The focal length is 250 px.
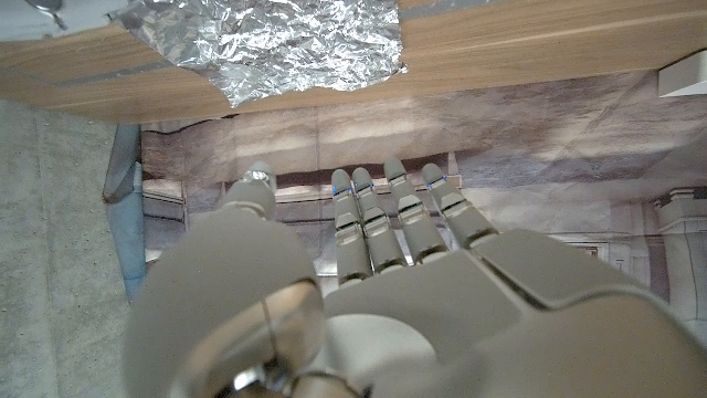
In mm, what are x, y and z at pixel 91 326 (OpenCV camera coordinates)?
(-748, 325, 717)

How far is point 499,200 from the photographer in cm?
48.2

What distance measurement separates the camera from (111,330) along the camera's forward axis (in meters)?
0.763

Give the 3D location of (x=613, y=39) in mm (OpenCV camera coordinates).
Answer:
(375, -215, 347)

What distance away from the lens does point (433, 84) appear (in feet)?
1.605

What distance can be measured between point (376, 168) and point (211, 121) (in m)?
0.508

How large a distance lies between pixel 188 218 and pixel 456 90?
32.11 inches

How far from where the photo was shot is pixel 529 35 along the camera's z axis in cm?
33.8

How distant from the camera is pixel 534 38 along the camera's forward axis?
0.343 metres

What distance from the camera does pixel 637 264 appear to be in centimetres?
42.2

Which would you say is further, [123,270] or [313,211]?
[123,270]

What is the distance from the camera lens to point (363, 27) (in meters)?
0.294

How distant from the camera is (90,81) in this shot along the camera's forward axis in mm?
473

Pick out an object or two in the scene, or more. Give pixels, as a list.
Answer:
- foil (265, 44)

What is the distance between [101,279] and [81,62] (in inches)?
24.41

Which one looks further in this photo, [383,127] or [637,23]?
[383,127]

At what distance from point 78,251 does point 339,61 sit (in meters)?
0.880

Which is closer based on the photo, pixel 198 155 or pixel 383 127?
pixel 383 127
